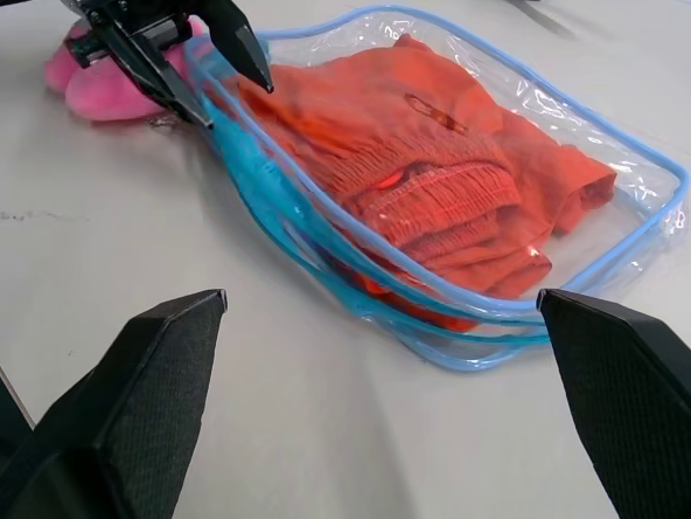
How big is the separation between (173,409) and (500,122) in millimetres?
242

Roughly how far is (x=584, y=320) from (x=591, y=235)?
0.660 ft

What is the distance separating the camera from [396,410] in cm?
18.3

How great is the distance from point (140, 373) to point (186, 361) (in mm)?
16

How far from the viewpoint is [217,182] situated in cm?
25.7

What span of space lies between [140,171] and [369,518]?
21.3cm

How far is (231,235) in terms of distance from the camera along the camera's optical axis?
9.25 inches

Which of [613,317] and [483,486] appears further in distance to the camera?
[483,486]

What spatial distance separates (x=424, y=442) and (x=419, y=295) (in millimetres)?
57

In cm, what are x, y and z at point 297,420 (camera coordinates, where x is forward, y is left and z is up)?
(17.7, 1.9, -6.2)

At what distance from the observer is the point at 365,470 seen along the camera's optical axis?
167 mm

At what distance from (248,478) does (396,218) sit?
0.386 feet

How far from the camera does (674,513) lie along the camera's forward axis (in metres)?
0.061

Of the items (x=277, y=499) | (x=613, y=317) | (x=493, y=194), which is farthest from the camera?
(x=493, y=194)

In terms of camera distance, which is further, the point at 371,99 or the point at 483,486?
the point at 371,99

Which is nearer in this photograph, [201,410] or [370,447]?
[201,410]

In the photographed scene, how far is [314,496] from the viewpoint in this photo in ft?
0.521

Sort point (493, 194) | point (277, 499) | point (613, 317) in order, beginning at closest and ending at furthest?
point (613, 317) < point (277, 499) < point (493, 194)

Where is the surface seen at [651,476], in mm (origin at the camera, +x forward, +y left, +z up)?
(65, -44, -31)

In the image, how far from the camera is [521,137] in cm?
25.2

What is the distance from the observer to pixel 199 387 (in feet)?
0.279

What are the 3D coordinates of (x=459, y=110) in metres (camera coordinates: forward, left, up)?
(0.258, -0.064, 0.083)

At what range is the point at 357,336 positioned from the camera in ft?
0.668
